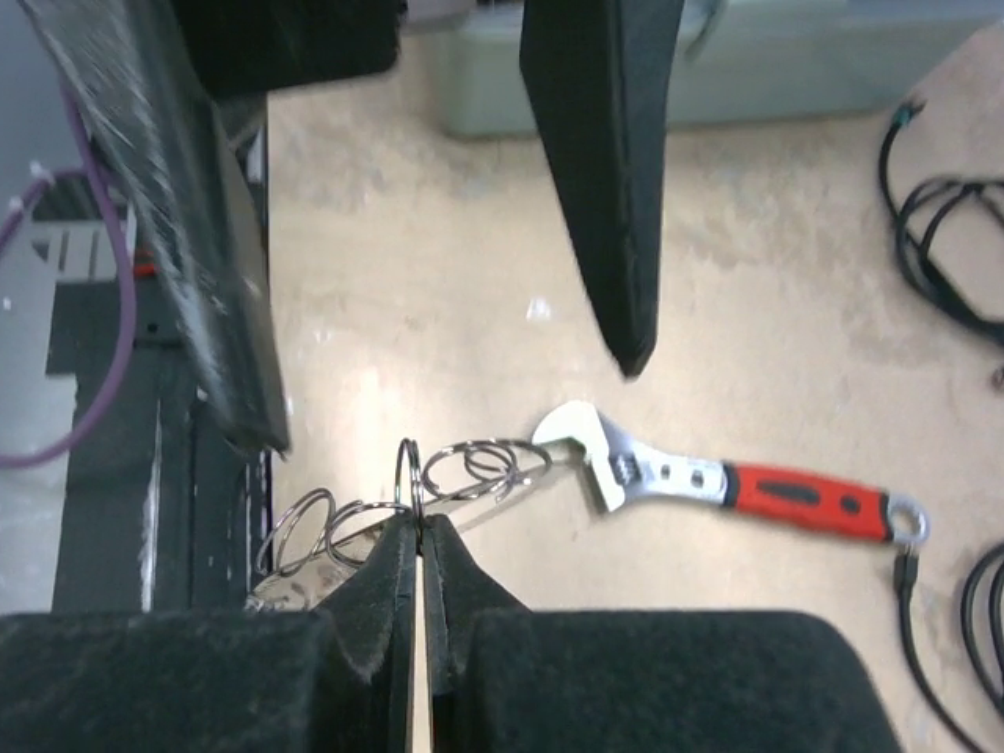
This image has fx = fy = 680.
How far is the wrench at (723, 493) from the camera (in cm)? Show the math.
Real size ≈ 24.7 cm
Edges: (533, 438), (906, 547)
Size in the image = √((906 - 533)² + (547 - 438)²) = 389 px
Distance = focal length · real size / size in the image = 680 · 24.7 / 389 = 43.2 cm
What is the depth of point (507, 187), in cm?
50.5
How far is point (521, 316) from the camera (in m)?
0.46
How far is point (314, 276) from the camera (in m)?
0.46
